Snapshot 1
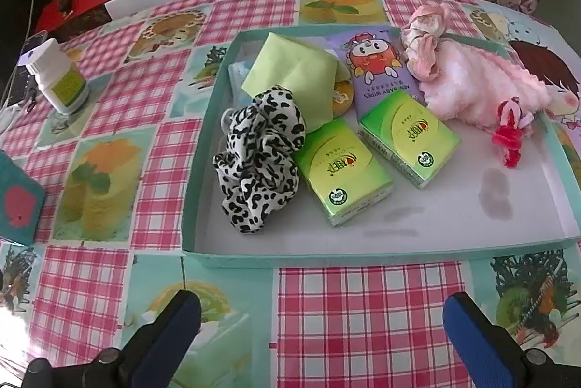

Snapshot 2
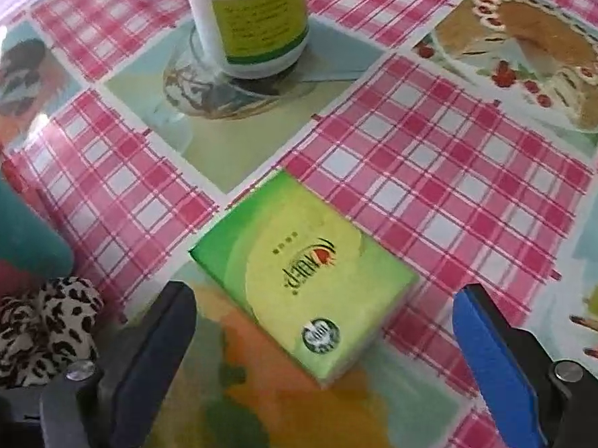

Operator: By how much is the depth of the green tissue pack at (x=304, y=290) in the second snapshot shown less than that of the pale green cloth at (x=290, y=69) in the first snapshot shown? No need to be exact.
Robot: 79 millimeters
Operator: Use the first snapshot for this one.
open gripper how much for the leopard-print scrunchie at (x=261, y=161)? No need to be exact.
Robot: 54 millimeters
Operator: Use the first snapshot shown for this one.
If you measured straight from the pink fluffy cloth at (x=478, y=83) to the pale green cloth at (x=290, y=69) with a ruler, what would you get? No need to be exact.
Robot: 154 millimeters
